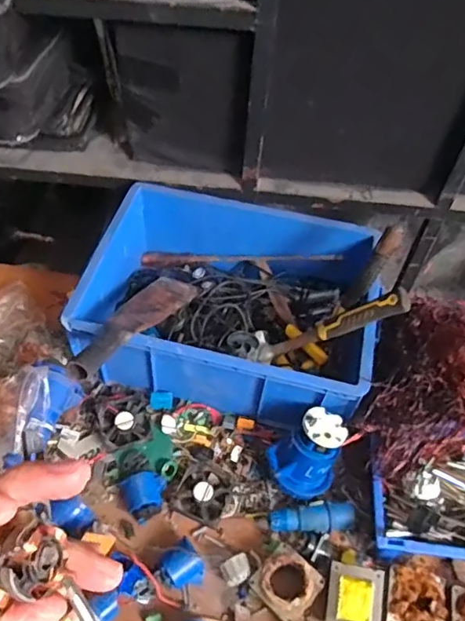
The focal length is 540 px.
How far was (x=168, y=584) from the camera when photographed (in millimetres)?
754

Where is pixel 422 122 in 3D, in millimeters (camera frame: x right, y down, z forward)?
(329, -324, 954)

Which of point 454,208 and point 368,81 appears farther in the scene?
point 454,208

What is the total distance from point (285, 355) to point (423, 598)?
428 mm

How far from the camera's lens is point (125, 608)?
75.2 centimetres

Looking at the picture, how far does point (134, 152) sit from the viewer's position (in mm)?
1068

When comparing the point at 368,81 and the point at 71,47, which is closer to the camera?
the point at 368,81

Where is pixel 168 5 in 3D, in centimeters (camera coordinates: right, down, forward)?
(-9.5, -44.6, 80.1)

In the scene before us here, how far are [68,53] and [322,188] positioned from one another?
0.546 metres

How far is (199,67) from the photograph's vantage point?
2.964 feet

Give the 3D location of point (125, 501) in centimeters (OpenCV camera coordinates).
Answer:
(-16.7, 29.8, 82.3)

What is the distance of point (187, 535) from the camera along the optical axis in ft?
2.683

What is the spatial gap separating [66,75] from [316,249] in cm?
58.3

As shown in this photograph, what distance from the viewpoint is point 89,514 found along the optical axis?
0.792 meters

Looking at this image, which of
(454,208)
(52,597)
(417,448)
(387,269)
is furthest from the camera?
(387,269)

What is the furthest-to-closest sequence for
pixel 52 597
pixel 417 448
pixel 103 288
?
1. pixel 103 288
2. pixel 417 448
3. pixel 52 597

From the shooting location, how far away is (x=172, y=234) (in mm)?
1121

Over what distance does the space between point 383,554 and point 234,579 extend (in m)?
0.222

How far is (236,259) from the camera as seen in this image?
3.701 ft

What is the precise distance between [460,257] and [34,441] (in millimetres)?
1148

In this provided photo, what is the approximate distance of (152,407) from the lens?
2.978 feet

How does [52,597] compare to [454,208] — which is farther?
[454,208]

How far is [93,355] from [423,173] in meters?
0.699
